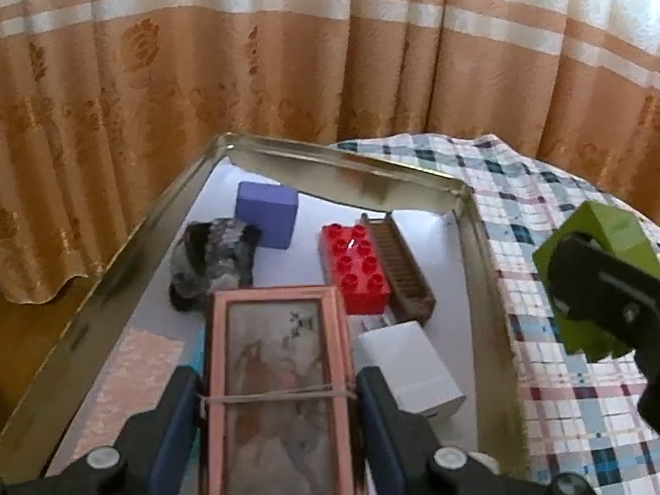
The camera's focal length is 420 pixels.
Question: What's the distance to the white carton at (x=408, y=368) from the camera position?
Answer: 19.1 cm.

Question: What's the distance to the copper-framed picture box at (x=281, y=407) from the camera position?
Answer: 10.5 cm.

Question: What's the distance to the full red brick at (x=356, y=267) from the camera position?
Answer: 25.0 cm.

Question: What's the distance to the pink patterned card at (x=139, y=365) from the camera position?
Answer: 15.9 cm.

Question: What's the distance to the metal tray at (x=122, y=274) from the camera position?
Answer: 21.1 cm.

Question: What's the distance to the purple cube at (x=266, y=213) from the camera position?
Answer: 26.3 cm.

